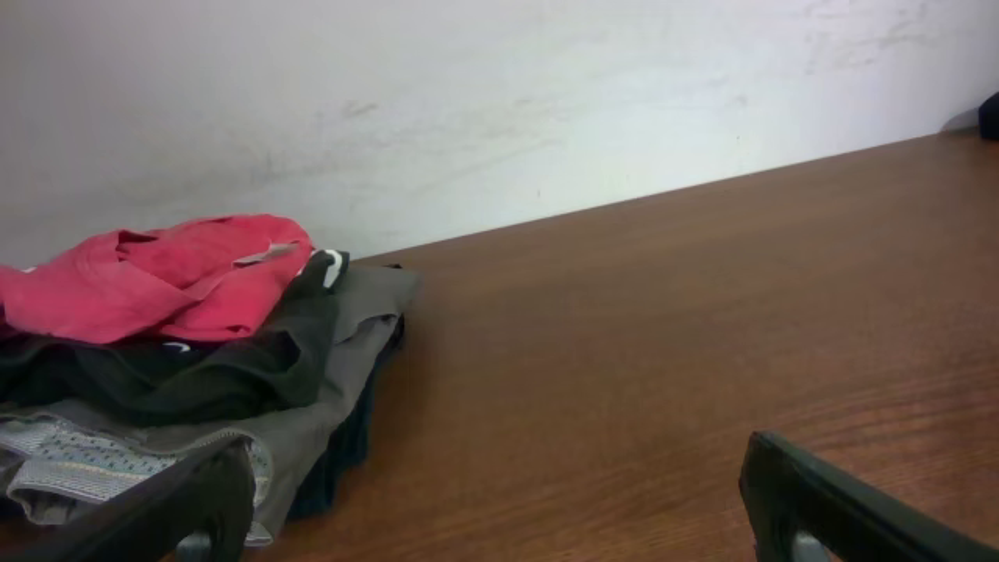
### Should you shift left or right to be lined up with the black cloth located at (161,381)?
Left.

### If we only count the gripper's forward direction, how far is the black cloth located at (161,381) from the fingertips? No need to be exact. Write numbers in words.
Six inches.

